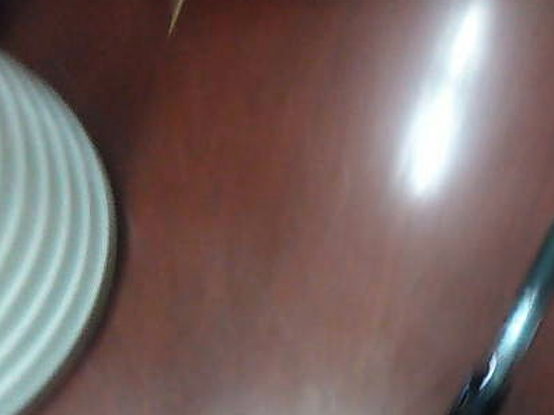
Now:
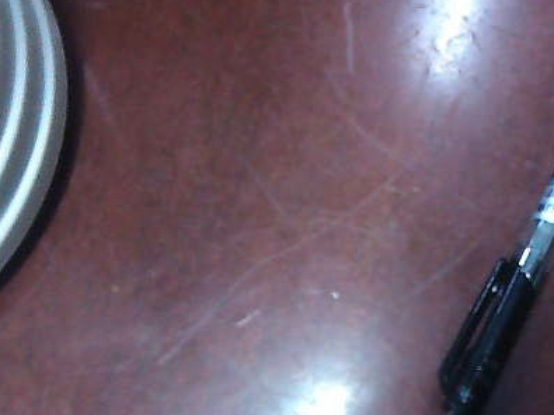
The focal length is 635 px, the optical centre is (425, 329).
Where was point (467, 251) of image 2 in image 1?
[445, 365]
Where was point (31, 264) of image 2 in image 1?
[76, 380]
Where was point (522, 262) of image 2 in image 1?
[490, 374]
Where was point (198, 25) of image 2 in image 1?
[226, 186]
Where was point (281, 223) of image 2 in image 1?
[289, 343]
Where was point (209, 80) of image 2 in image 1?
[233, 229]
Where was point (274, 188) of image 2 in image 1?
[283, 314]
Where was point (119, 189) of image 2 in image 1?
[155, 317]
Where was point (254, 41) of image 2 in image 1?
[271, 198]
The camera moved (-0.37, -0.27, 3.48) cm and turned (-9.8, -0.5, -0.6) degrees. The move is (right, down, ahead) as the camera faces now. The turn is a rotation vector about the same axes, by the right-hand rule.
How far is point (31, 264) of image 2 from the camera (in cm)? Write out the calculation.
Same point in image 1: (76, 380)
Lens distortion: small
Corrected for the turn = (76, 380) rotated by (9.8, 0.5, 0.6) degrees = (83, 268)
Parallax in x = 83 - 31 = 52 px
Pixels from centre = 83 - 425 = -342 px
Depth = (focal length * move right - pixels from centre * move ahead) / parallax = (635 * (-0.37) - (-342) * 3.48) / 52 = (-234.95 - (-1190.16)) / 52 = 955.21 / 52 = 18.4 cm
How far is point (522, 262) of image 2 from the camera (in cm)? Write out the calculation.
Same point in image 1: (490, 374)
Lens distortion: small
Corrected for the turn = (490, 374) rotated by (9.8, 0.5, 0.6) degrees = (496, 266)
Parallax in x = 496 - 522 = -26 px
Pixels from centre = 496 - 425 = 71 px
Depth = (focal length * move right - pixels from centre * move ahead) / parallax = (635 * (-0.37) - 71 * 3.48) / (-26) = (-234.95 - 247.08) / (-26) = -482.03 / (-26) = 18.5 cm
